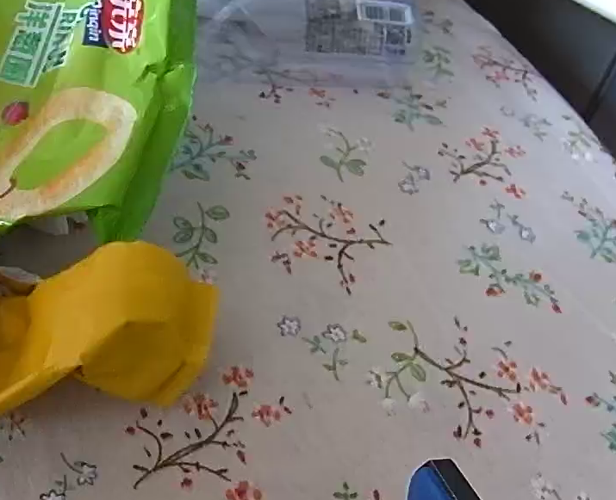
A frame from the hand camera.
Which lies at the greater depth: point (200, 321) or point (520, 225)? Return JSON.
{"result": "point (520, 225)"}
between point (436, 473) and point (574, 55) which is further from camera
Return JSON.
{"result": "point (574, 55)"}
Can you tell if point (409, 211) is closer to the camera than point (11, 317)? Return JSON.
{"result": false}
Need depth of point (150, 485) from the camera. Use inches. Return JSON.
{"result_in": 7.7}
